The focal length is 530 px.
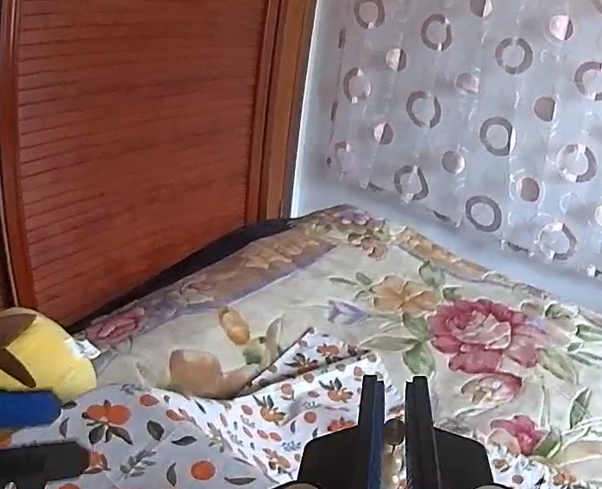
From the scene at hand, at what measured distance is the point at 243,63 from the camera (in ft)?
4.060

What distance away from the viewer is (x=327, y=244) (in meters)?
1.358

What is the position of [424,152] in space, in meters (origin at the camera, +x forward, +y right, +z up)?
(2.119, 0.501, 0.382)

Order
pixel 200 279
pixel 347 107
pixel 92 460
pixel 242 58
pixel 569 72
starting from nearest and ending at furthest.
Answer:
1. pixel 92 460
2. pixel 200 279
3. pixel 242 58
4. pixel 569 72
5. pixel 347 107

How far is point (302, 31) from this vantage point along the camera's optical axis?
2.165 meters

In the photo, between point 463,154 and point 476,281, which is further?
point 463,154

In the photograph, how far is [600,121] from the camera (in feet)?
5.470

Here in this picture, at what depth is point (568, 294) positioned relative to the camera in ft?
6.285

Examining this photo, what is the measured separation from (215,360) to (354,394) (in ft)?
0.820

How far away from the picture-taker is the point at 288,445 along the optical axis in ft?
2.496

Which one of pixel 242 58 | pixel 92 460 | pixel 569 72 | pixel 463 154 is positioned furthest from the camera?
pixel 463 154

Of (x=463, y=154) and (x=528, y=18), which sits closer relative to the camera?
(x=528, y=18)

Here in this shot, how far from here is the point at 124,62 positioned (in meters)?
0.954

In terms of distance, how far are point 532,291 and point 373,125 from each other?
1.174m

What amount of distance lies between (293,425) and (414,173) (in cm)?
156.8

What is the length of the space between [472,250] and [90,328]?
1.621 metres

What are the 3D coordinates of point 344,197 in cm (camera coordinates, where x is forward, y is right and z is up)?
(239.7, 19.5, 21.0)

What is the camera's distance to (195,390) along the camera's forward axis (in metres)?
0.839

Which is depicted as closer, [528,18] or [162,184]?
[162,184]

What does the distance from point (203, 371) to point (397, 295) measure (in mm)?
533

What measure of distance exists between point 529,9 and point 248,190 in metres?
1.237

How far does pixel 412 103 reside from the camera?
6.844ft

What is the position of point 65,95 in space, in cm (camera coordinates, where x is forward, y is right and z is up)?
(86.8, -43.2, 26.5)
